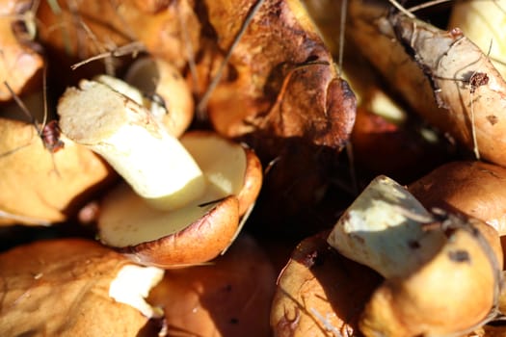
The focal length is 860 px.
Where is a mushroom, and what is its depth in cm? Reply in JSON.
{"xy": [162, 179], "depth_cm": 28.3}
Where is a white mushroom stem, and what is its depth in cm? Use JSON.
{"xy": [131, 143], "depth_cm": 27.0}
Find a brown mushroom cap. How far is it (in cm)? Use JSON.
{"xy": [193, 219], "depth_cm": 27.6}
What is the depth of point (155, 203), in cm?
29.2
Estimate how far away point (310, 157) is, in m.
0.300
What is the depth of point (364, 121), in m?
0.313
